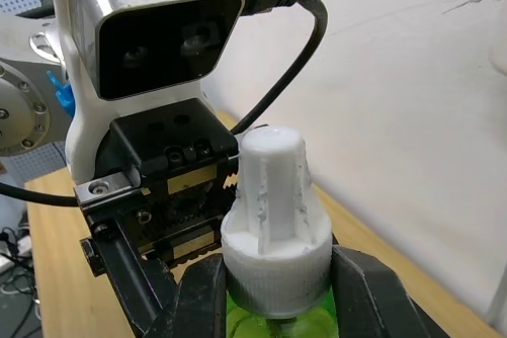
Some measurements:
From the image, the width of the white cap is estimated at 24 mm.
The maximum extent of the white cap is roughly 43 mm.
